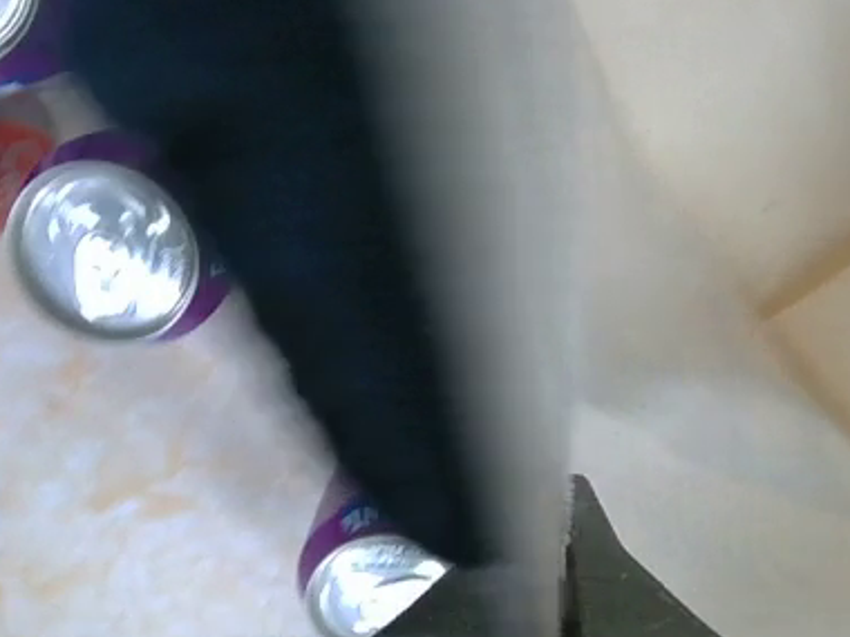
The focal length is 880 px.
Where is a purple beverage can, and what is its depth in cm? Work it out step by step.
Pixel: (363, 573)
Edge pixels: (311, 615), (390, 523)
Apparent span = sqrt((390 - 311)^2 + (615 - 523)^2) = 121 px
Physical span ≈ 4.3 cm
Depth = focal length * physical span / apparent span = 880 * 4.3 / 121 = 31.3 cm
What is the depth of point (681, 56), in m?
0.31
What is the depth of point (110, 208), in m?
0.25
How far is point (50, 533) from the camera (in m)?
0.41
